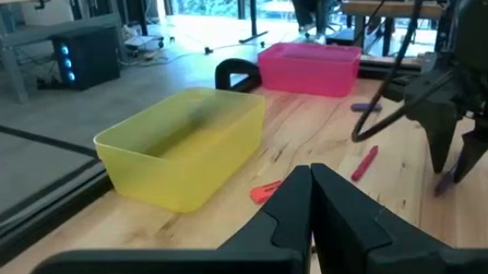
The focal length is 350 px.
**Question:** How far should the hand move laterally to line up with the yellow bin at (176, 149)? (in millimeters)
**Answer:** 145 millimeters left

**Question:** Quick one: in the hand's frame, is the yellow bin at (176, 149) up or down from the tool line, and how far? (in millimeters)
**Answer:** 146 millimeters down

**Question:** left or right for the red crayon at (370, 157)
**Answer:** Right

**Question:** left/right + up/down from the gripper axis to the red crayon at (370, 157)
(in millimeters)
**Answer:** 109 millimeters right, 145 millimeters down

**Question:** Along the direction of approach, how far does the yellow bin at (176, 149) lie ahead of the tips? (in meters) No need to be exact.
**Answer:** Approximately 0.34 meters

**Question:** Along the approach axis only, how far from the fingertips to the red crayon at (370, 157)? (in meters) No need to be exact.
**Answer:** Approximately 0.31 meters

